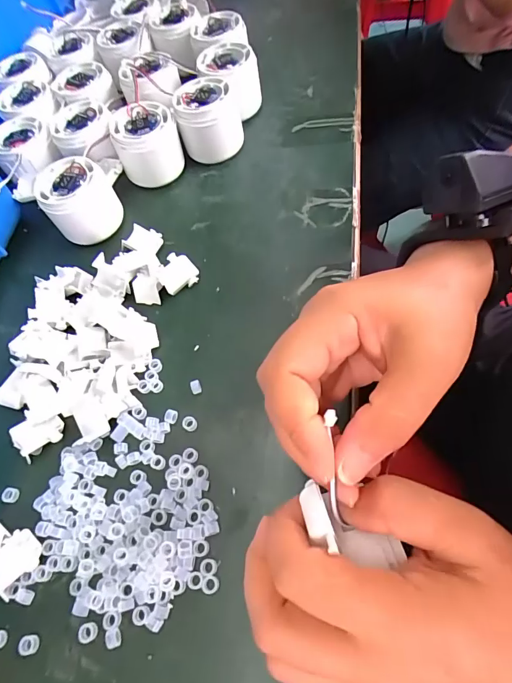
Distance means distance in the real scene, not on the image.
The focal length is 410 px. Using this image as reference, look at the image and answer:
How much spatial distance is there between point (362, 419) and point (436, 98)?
72.0cm

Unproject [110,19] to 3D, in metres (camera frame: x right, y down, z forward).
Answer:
(-0.162, -0.358, 0.458)

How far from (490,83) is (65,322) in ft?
2.402

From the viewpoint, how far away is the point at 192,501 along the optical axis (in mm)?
248

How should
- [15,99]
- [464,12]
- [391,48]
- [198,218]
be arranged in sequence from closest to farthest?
1. [198,218]
2. [15,99]
3. [464,12]
4. [391,48]

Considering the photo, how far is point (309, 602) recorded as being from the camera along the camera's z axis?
15.1 centimetres

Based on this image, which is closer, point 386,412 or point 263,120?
point 386,412

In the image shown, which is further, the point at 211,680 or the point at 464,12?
the point at 464,12

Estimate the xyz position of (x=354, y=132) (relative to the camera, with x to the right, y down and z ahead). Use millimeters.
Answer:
(93, -198, 389)

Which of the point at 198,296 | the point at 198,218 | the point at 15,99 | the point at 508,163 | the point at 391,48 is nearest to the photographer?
the point at 508,163

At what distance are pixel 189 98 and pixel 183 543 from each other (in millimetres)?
354

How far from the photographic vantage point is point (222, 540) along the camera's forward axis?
9.45 inches

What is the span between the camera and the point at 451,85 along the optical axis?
2.145 feet

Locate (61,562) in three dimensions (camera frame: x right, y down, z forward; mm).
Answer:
(-116, 131, 244)

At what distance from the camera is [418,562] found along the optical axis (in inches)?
6.48

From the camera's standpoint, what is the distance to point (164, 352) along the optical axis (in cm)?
30.4

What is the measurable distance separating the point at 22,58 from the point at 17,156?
0.161 metres

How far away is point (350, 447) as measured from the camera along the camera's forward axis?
16.2 centimetres

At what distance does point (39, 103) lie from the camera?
39.8 cm

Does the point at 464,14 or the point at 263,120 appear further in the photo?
the point at 464,14

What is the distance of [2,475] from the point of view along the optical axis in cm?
28.4

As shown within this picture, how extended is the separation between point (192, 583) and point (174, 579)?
1.0 cm

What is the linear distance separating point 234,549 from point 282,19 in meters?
0.581
